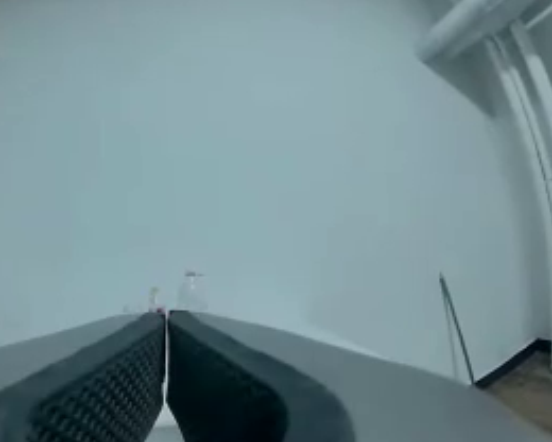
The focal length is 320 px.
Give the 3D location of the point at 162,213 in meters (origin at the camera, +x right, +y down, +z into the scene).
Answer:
(-0.473, -0.022, 1.302)

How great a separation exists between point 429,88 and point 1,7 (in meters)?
2.666

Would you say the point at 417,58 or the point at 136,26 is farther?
the point at 417,58

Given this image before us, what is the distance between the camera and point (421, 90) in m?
1.902

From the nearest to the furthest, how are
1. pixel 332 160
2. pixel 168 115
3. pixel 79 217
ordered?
pixel 79 217
pixel 168 115
pixel 332 160

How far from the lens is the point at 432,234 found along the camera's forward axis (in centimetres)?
176.4

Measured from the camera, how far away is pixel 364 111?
1.726m

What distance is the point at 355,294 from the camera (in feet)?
5.143

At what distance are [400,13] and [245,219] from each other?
5.953ft

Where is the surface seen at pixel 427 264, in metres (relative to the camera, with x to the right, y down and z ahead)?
(0.794, 0.239, 1.732)

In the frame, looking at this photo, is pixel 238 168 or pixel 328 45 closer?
pixel 238 168

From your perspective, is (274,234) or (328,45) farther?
(328,45)

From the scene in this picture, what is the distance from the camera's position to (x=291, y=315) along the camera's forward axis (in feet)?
4.760

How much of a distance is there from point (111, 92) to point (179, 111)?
34.8 centimetres

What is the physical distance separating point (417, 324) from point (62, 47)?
7.518 ft

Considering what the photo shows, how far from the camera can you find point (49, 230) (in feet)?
3.684

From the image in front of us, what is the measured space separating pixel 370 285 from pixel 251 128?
0.935 meters

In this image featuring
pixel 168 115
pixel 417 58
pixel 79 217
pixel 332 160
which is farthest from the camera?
pixel 417 58

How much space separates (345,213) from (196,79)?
97.1cm

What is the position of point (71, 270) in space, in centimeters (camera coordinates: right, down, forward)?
(-81.5, 24.0, 114.2)

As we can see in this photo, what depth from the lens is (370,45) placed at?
1826 millimetres

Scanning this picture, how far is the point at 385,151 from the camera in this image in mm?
1732

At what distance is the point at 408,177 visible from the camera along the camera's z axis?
176.2cm
